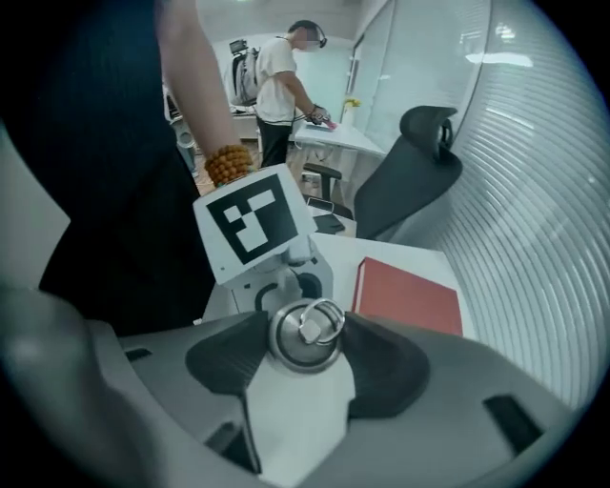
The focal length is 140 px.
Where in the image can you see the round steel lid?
[296,346]

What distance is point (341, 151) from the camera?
2.872 ft

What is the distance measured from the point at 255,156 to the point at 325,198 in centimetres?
239.4

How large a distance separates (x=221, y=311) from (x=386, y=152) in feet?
3.666

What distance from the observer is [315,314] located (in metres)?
0.094

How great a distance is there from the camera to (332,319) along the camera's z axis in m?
0.093

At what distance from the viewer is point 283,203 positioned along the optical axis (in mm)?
103

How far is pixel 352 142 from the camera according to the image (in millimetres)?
820

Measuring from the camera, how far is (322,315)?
0.094 metres

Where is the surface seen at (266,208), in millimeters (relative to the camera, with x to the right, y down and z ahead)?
(-28, -24, 98)

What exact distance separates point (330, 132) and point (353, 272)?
113.8 cm

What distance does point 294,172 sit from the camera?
212.3 cm

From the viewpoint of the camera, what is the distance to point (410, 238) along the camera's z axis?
567mm

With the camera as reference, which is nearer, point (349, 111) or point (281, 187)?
point (281, 187)

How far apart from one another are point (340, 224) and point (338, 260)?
1.272 feet

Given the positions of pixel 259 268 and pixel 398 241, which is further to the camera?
pixel 398 241

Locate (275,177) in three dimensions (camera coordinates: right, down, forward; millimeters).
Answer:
(-21, -44, 94)
